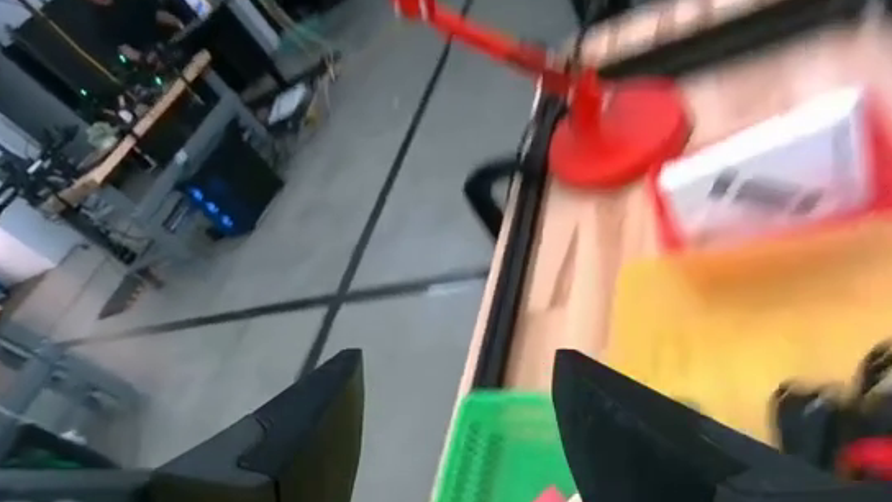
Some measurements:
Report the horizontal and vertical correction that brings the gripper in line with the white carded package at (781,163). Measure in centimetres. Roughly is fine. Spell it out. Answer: Twenty-three centimetres right, one centimetre up.
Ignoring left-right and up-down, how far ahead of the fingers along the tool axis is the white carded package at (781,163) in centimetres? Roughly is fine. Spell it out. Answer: Twenty-six centimetres.
